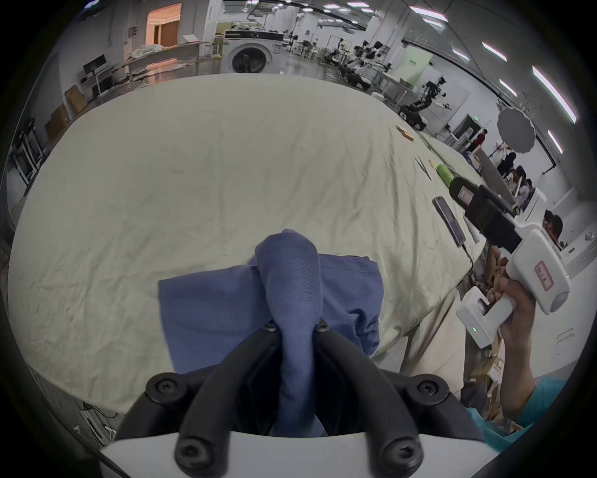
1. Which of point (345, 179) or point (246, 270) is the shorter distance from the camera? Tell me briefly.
Point (246, 270), it seems.
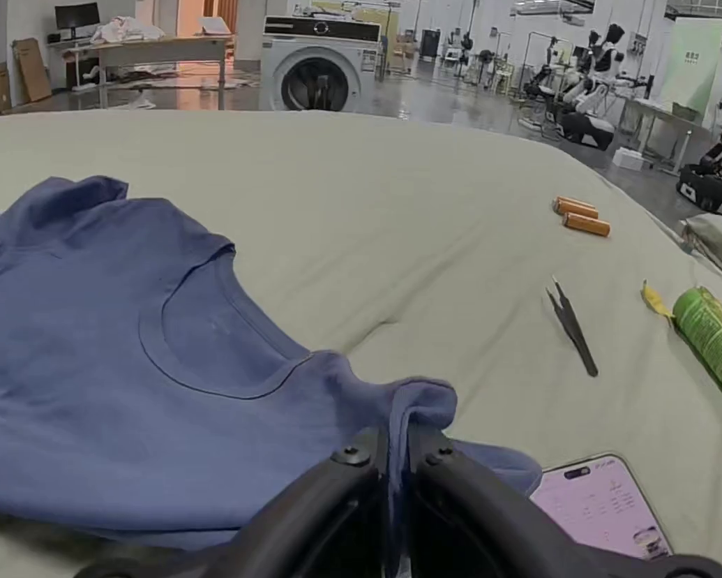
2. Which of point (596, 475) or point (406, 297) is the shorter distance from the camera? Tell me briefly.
Point (596, 475), it seems.
